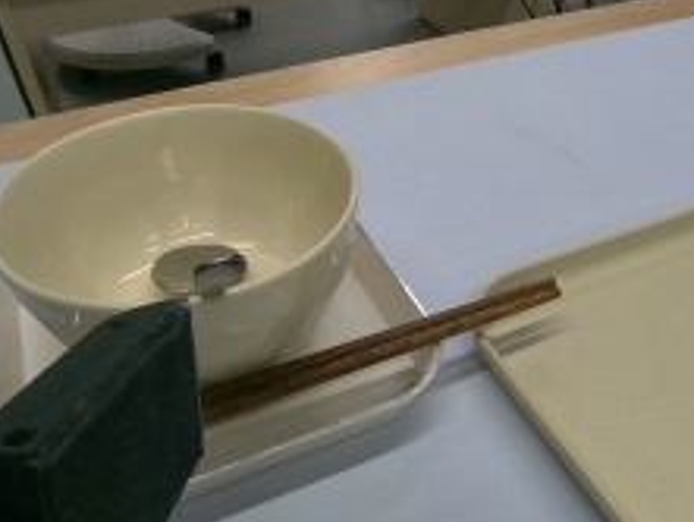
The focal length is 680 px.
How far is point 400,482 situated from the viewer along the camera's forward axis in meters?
0.22

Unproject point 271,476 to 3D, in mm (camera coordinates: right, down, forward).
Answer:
(-24, 71, 223)

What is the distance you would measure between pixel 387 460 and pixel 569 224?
0.16 meters

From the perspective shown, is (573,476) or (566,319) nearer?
(573,476)

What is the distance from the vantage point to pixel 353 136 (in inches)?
15.63

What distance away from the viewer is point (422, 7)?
7.038 feet

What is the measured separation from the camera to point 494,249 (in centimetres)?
31.1

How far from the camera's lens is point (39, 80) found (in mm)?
1355

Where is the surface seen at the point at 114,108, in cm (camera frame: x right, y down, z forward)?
(-15.6, -10.3, 48.1)

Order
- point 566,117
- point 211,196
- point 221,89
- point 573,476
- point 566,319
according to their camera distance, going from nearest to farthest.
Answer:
point 573,476 → point 566,319 → point 211,196 → point 566,117 → point 221,89

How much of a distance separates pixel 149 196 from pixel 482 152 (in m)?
0.18

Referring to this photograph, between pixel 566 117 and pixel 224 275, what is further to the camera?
pixel 566 117

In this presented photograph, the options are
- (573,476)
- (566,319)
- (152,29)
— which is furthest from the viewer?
(152,29)

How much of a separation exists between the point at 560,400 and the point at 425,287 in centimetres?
8.0

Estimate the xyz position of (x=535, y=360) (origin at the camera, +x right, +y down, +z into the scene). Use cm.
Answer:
(7.2, 3.7, 25.2)

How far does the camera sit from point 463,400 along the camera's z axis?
24.3cm

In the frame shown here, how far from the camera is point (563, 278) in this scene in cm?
28.6

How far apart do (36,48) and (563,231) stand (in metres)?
1.28

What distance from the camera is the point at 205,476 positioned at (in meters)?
0.21

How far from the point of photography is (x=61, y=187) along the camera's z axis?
0.26m

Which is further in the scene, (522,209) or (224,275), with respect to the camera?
(522,209)

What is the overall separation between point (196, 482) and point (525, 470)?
0.346 feet

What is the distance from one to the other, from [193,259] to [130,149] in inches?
1.92
